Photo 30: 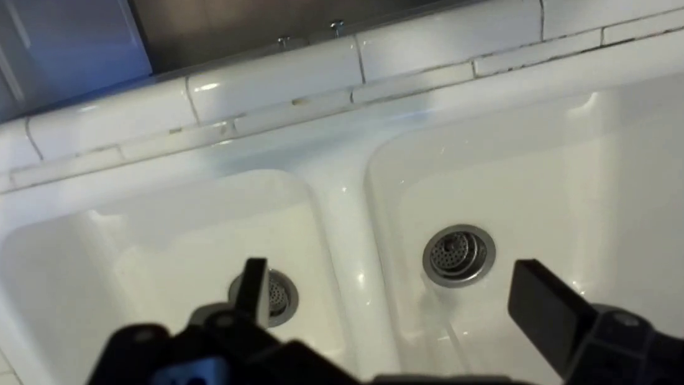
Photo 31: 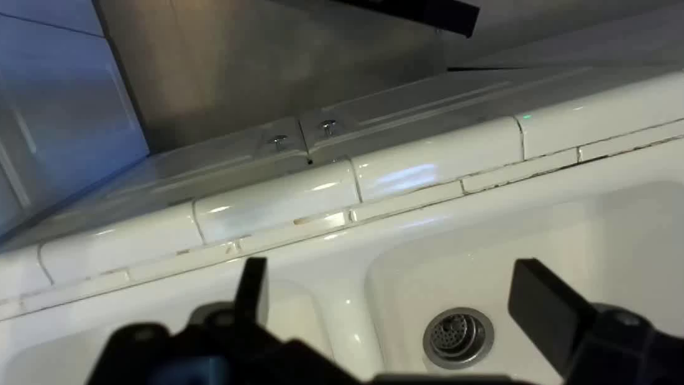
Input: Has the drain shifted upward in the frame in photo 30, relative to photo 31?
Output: yes
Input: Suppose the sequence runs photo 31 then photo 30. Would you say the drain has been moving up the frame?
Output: yes
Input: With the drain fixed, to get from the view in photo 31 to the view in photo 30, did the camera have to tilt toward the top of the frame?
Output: no
